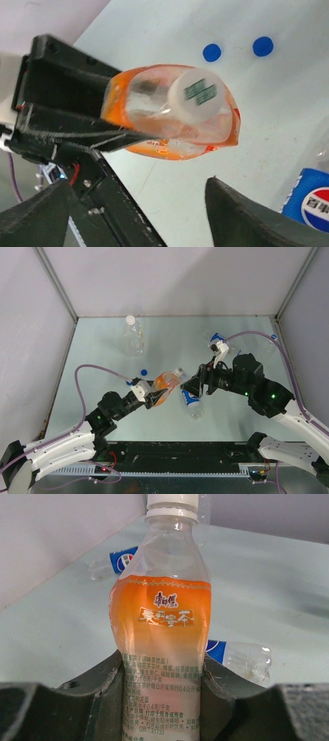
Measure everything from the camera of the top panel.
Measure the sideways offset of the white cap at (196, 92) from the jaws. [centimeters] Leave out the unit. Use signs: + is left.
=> -3.3
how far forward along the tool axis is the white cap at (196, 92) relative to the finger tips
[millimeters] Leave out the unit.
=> 44
